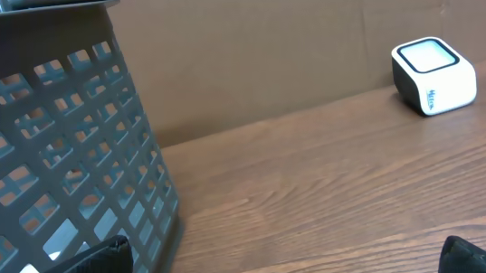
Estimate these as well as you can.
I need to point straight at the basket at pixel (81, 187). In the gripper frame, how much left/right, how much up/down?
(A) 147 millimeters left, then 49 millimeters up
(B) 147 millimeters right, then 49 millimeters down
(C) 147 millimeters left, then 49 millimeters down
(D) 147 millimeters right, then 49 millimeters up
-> C
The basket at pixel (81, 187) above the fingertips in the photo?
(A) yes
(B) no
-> A
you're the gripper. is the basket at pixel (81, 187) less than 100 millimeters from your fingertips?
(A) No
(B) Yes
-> A
